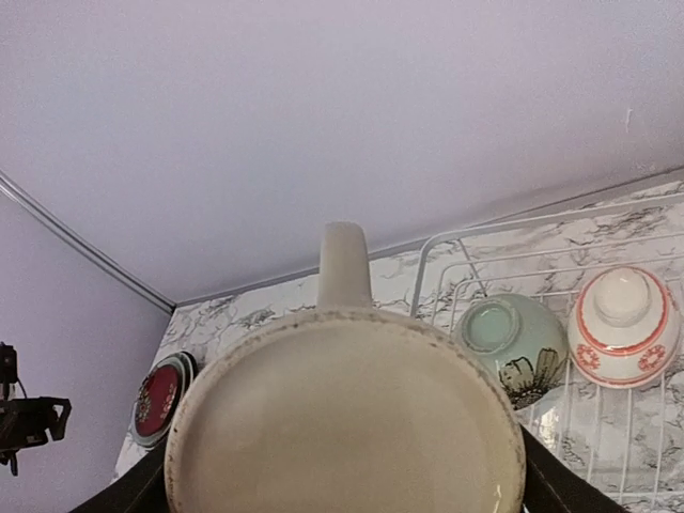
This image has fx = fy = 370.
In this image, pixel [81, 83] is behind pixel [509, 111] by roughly 7.6 centimetres.
